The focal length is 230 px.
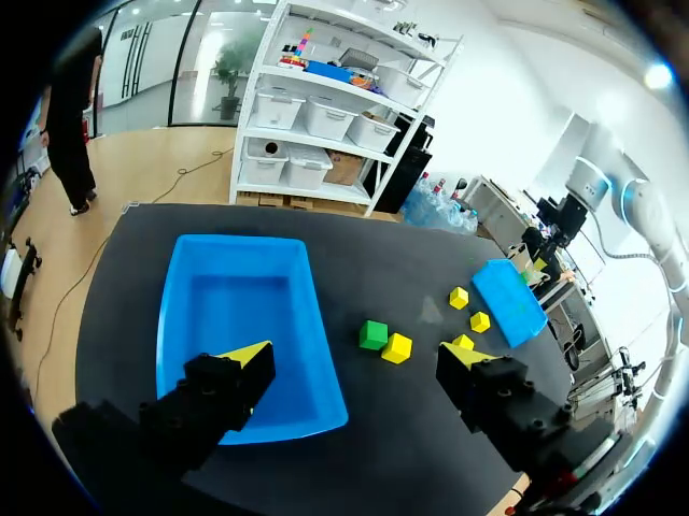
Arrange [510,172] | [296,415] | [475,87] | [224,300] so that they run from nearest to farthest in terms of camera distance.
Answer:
[296,415] → [224,300] → [475,87] → [510,172]

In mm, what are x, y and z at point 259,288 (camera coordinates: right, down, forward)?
(-133, 36, 296)

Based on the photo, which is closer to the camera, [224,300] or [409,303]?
[224,300]

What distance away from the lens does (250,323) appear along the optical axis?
25.8cm

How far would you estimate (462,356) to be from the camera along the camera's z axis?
0.08m

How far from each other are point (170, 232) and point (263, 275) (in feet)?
0.62

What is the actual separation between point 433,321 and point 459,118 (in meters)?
2.38

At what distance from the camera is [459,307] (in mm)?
438

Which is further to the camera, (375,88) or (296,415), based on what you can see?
(375,88)

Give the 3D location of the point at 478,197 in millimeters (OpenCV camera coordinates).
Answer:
(1765, -940, 2809)

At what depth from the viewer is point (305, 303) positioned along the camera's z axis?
0.26 m

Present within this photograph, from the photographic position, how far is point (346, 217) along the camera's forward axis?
1.614 ft

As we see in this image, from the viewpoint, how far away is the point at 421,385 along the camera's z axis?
11.48 inches

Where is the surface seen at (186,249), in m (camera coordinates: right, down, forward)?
(-0.209, -0.016, 0.225)

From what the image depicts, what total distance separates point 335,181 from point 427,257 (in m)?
1.39

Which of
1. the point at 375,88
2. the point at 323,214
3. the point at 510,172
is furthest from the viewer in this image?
the point at 510,172

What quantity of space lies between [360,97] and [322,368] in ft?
6.35

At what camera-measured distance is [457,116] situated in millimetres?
1820

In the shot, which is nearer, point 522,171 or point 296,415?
point 296,415

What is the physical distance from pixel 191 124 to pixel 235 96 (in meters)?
0.66

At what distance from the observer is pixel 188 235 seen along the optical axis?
0.22 metres

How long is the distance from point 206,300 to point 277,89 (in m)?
1.59

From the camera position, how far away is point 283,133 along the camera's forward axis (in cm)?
115.4
